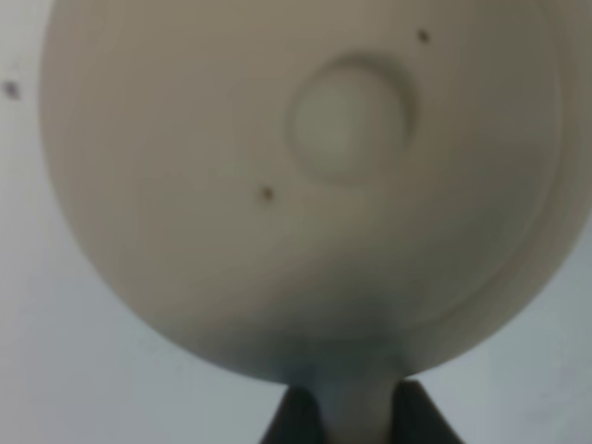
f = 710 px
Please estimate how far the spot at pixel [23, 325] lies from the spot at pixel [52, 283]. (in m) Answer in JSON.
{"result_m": 0.015}
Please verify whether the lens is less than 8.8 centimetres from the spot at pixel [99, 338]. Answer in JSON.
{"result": false}
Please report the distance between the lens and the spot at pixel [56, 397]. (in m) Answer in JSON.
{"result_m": 0.213}
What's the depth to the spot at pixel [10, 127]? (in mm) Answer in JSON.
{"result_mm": 195}
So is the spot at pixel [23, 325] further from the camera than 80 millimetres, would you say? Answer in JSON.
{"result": true}
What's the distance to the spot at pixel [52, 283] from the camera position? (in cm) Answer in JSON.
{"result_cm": 20.6}
